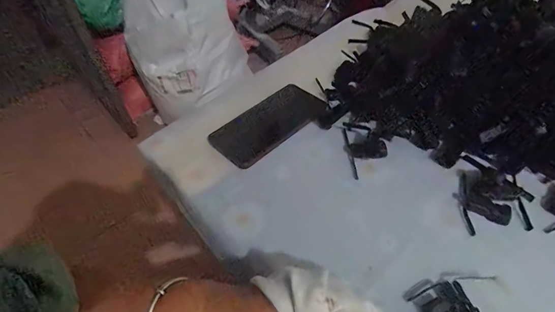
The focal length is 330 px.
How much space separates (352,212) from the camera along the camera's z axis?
377 millimetres

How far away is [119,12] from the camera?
980 millimetres

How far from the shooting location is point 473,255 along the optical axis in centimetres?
33.6

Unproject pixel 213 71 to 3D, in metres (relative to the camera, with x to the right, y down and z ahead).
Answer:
(-0.190, -0.251, 0.976)

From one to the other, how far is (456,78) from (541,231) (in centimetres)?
20.3

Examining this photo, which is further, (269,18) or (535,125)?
(269,18)

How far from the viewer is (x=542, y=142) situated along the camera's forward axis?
0.381 metres

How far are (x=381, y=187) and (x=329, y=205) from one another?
2.74 inches

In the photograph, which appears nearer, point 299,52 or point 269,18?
point 299,52

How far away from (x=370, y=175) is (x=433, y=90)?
5.77 inches

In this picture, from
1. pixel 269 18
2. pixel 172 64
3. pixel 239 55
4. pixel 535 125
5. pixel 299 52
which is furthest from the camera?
pixel 269 18

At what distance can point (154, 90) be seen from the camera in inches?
39.42

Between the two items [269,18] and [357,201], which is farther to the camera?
[269,18]

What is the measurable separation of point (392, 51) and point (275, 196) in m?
0.285

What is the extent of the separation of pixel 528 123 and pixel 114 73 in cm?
106.9

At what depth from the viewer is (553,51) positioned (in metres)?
0.376

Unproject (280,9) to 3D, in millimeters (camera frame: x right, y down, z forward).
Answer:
(15, -655, 1461)

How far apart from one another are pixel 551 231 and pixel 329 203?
23.5 cm

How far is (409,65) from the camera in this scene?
0.461 metres

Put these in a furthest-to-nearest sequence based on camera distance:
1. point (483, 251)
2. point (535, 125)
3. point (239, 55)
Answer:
point (239, 55)
point (535, 125)
point (483, 251)

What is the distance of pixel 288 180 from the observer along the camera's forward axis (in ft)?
1.324

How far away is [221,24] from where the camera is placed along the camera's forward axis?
0.984 m

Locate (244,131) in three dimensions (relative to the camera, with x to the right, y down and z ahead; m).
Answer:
(-0.045, -0.033, 0.443)
